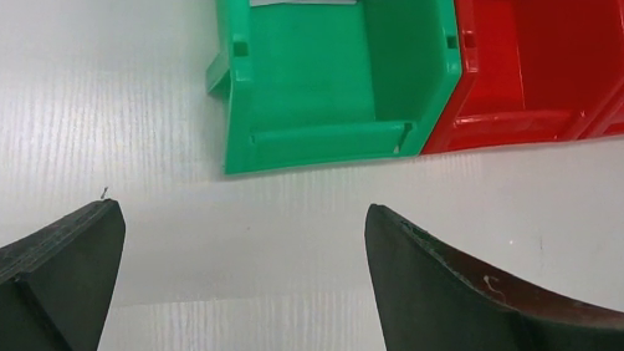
- jaw tips to the red bin @ (552, 51) forward along the tool axis: 0.177 meters
- fingertip distance (the green bin @ (322, 84)): 0.176 meters
- required lateral move for the red bin @ (552, 51): right
